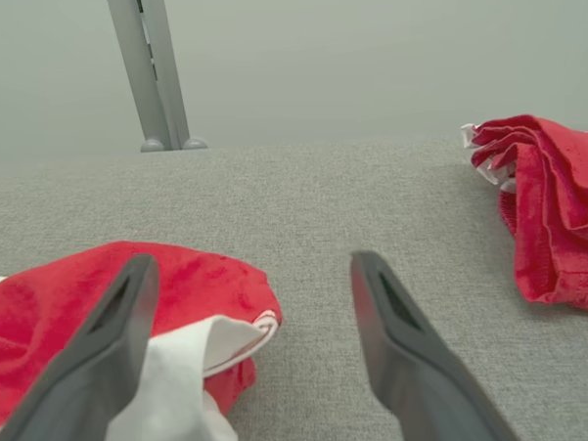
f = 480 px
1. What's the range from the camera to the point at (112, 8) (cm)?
64.4
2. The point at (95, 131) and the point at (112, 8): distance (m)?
0.194
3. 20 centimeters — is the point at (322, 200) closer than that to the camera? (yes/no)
no
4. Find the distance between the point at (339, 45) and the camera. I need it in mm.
663
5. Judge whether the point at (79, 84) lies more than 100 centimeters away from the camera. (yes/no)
no
